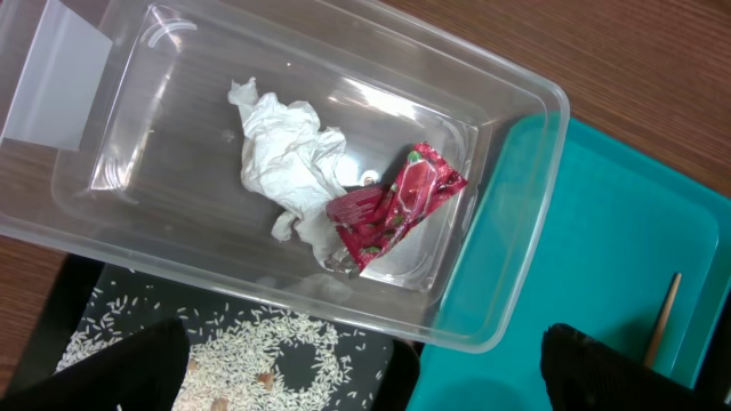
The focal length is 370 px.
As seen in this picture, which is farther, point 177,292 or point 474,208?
point 474,208

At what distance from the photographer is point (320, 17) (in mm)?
257

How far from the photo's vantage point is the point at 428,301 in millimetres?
339

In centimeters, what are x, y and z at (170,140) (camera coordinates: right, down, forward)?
(-15.4, -5.2, 28.9)

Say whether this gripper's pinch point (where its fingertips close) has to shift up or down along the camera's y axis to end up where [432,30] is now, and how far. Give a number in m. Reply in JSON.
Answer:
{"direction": "up", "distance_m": 0.142}

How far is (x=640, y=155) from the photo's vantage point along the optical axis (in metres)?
0.367

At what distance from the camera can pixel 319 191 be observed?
0.268 meters

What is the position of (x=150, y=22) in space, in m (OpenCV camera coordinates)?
(-0.165, -0.140, 0.279)

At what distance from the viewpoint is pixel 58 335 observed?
0.891 feet

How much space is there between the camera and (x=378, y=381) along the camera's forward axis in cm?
33.4

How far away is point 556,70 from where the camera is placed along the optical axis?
36.1cm

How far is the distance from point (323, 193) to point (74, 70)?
175 millimetres

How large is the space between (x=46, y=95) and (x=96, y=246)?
0.323ft

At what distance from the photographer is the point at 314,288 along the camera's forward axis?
0.983 ft

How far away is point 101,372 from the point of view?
65 mm

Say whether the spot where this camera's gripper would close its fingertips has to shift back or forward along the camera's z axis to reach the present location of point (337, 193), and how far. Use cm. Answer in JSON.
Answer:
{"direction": "forward", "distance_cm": 18.8}

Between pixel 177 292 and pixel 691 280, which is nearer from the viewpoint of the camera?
pixel 177 292

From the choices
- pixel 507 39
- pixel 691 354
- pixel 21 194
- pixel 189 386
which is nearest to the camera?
pixel 21 194

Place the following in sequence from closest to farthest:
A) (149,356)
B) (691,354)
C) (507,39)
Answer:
(149,356) < (507,39) < (691,354)

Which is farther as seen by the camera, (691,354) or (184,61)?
(691,354)

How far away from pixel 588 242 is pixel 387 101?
0.816 ft

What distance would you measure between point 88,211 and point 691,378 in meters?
0.592

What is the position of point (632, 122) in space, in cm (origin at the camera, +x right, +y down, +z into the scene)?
(27.4, -8.7, 38.0)

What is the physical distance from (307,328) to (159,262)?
14.9cm

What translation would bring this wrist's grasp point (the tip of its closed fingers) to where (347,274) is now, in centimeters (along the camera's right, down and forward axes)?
(-1.6, 2.3, 21.8)

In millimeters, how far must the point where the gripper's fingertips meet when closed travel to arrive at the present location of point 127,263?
161

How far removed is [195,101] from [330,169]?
0.395 ft
